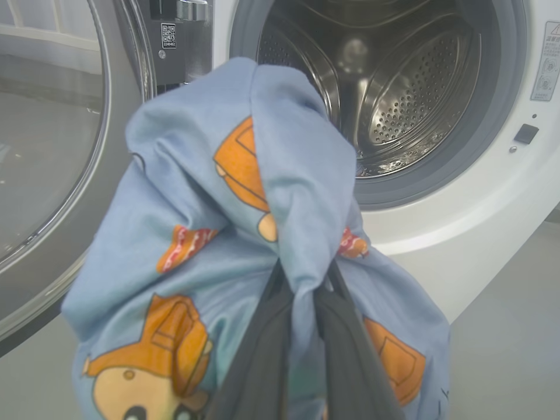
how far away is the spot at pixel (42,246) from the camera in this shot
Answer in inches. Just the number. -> 9.1
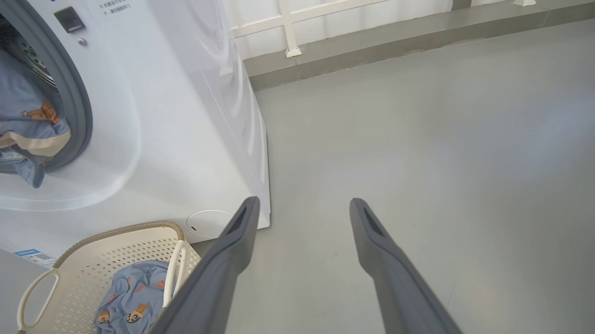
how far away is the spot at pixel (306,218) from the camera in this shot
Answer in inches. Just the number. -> 21.0
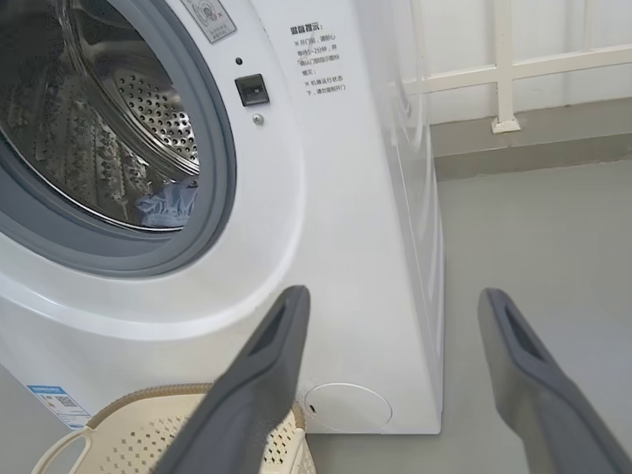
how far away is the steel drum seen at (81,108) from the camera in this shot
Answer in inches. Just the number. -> 25.5
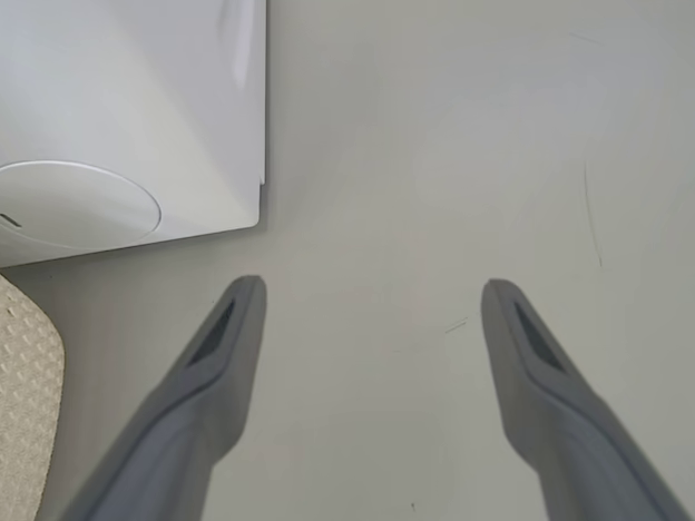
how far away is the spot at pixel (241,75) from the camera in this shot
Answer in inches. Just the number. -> 15.4
